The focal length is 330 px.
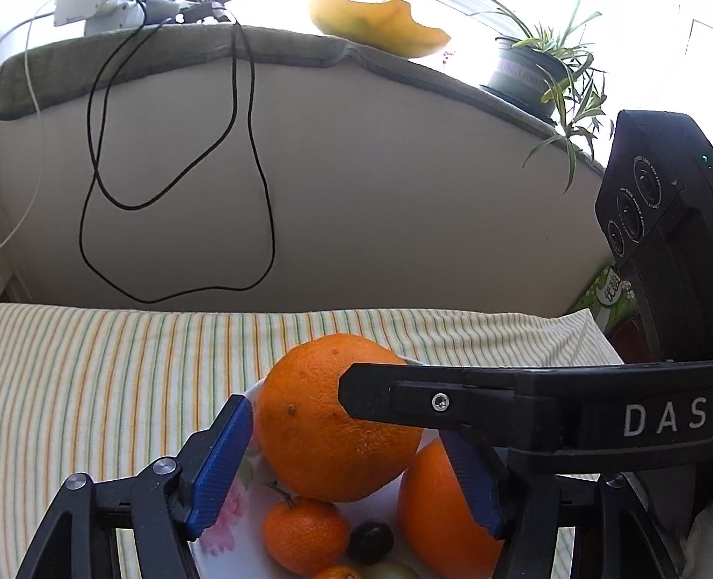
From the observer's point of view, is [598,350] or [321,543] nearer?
[321,543]

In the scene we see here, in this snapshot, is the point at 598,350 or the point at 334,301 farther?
the point at 334,301

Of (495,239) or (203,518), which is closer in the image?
(203,518)

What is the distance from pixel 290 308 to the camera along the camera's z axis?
0.491m

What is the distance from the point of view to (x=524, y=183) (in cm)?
43.4

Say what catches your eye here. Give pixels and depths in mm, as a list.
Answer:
- striped cloth (85, 386): 141 mm

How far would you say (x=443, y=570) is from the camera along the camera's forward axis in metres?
0.100

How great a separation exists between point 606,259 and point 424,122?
1.998 ft

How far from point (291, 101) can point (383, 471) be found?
32.7cm

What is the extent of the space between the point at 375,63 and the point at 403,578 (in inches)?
15.73

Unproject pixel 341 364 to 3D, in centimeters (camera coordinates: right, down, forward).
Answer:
(-0.6, 2.9, 12.6)

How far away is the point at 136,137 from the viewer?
25.9cm

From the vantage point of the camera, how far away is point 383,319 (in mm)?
256

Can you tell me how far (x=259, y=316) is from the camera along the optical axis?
0.225m

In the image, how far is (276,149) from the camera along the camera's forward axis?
12.84 inches

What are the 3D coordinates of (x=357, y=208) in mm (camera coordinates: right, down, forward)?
(2, -102, 405)

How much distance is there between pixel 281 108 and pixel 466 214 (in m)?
0.291

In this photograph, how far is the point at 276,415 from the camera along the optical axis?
118 millimetres
